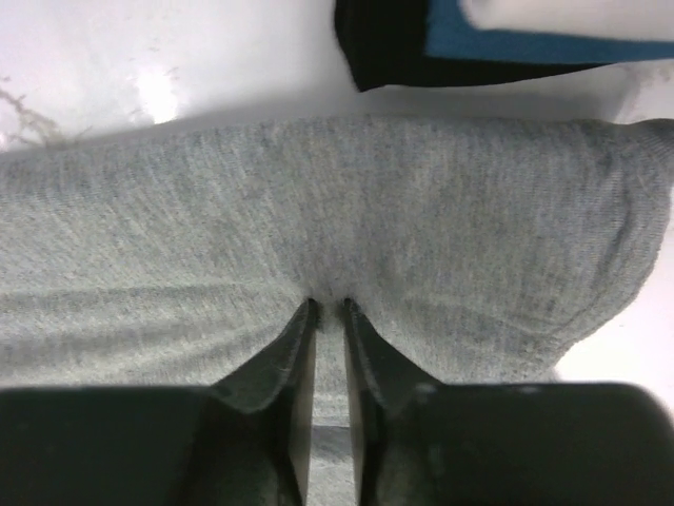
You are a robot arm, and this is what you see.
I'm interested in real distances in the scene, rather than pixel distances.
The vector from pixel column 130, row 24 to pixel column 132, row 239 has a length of fifty-nine millimetres.
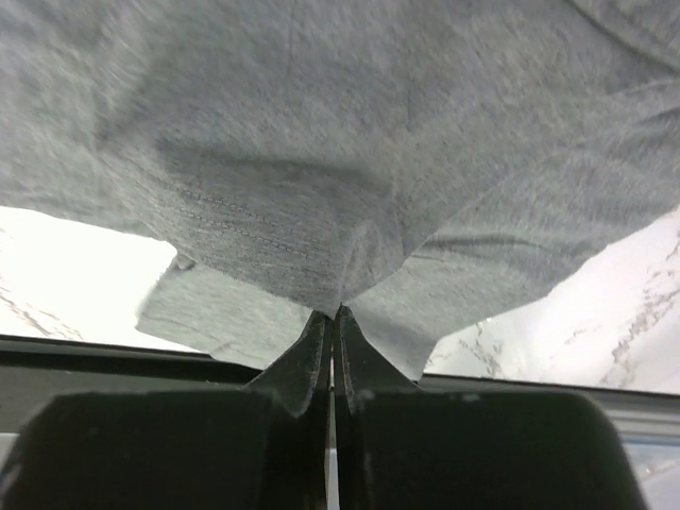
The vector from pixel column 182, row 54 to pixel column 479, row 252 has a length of one hundred sixty-seven millimetres.
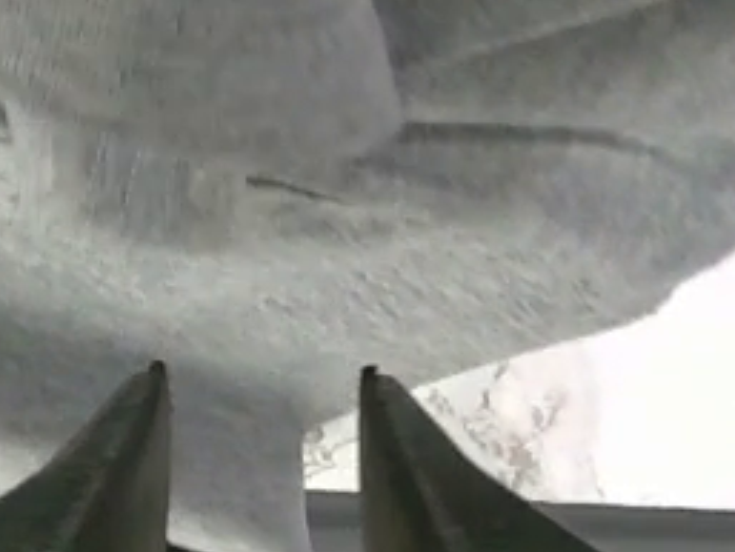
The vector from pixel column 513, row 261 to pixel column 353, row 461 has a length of eighty-six millimetres.
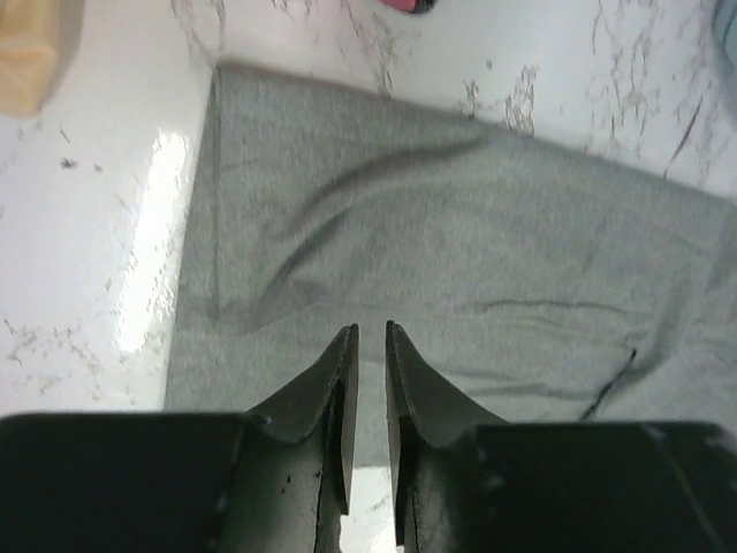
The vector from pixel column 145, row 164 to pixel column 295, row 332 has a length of one hundred forty-seven millimetres.
